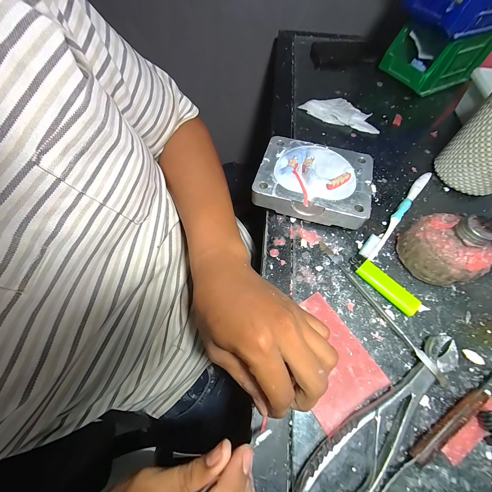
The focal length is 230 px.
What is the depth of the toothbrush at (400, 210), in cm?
29.4
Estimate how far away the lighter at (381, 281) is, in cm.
25.0
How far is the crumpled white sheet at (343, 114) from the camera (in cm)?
40.6
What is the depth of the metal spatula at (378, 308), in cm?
24.0
